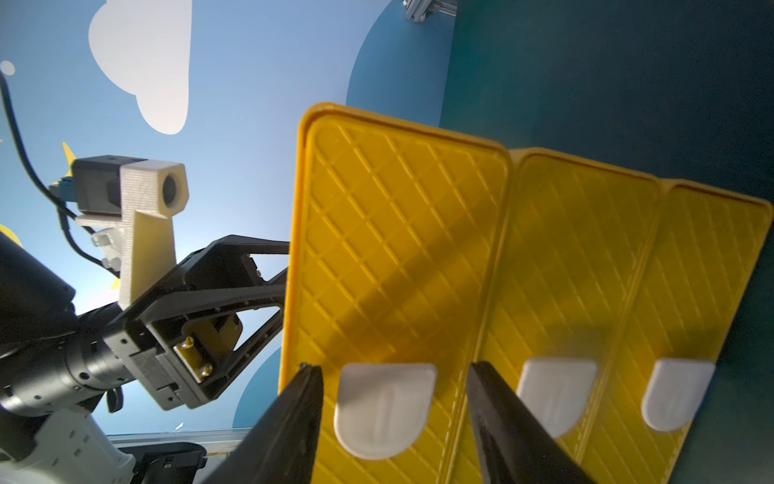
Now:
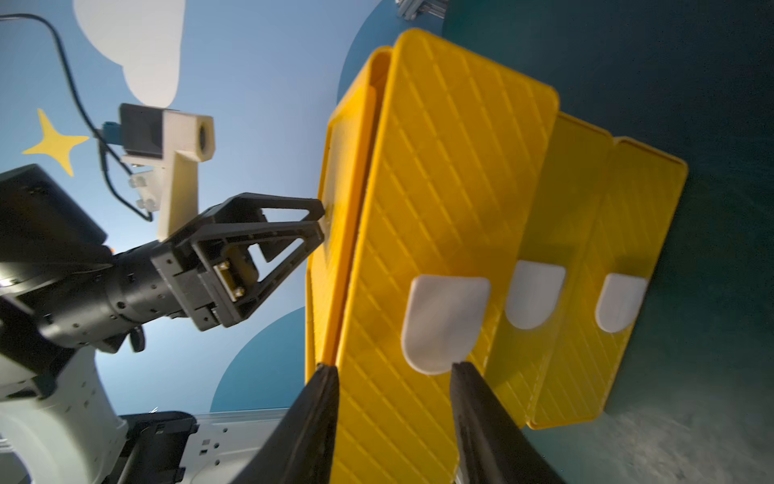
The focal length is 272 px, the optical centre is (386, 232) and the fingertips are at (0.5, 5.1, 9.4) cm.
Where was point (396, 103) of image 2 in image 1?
[315, 191]
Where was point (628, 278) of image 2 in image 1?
[686, 363]
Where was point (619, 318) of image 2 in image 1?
[675, 414]
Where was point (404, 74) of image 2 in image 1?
[320, 162]
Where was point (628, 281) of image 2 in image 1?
[686, 368]
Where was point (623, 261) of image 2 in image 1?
[680, 336]
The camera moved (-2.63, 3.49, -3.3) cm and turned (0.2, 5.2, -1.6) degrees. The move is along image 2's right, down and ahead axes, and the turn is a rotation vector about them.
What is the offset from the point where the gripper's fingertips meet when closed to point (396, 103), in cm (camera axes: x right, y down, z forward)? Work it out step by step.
Match in image 1: (315, 191)
Lens distortion: small
Corrected for the turn = (315, 191) rotated by (-0.2, -5.2, 1.6) degrees = (289, 188)
Shift in x = 289 - 396 = -107 px
Pixels from centre = 289 - 386 = -97 px
Depth = (focal length * move right - pixels from centre * move ahead) / shift = (272 * (-2.63) - (-97) * (-3.3)) / (-107) = (-715.36 - 320.1) / (-107) = -1035.46 / (-107) = 9.7 cm
Right of the camera ≈ 0.4 cm
Down from the camera ≈ -4.3 cm
Offset = (right, down, depth) - fingertips = (0.4, -4.3, 9.7) - (0.5, 5.1, 9.4) = (-0.1, -9.4, 0.3) cm
If I closed now, would that point be between the fingertips? no
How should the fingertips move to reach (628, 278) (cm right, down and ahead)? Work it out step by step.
Match in image 1: (686, 363)
Lens distortion: small
Corrected for the turn = (686, 363) rotated by (-0.2, -5.2, 1.6) degrees = (633, 360)
Shift in y = 360 - 278 = 82 px
Pixels from centre = 360 - 232 = 128 px
Depth = (focal length * move down - pixels from centre * move ahead) / shift = (272 * 3.49 - 128 * (-3.3)) / 82 = (949.28 - (-422.4)) / 82 = 1371.68 / 82 = 16.7 cm
Right of the camera = (x - centre x) * depth / focal length = (628 - 386) * 16.7 / 272 = 14.9 cm
Down from the camera = (y - centre y) * depth / focal length = (278 - 232) * 16.7 / 272 = 2.8 cm
Offset = (right, down, depth) - fingertips = (14.9, 2.8, 16.7) - (0.5, 5.1, 9.4) = (14.4, -2.3, 7.3) cm
If I closed now, would that point be between the fingertips? no
